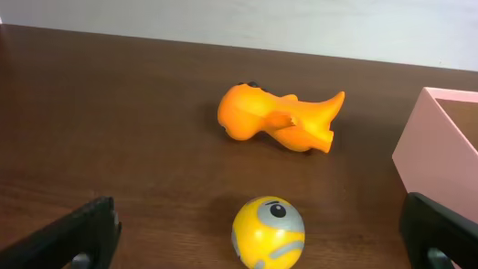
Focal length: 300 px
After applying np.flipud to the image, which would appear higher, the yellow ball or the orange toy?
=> The yellow ball
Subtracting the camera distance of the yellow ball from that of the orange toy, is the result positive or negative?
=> Positive
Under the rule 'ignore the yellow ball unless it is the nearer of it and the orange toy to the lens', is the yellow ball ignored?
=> No
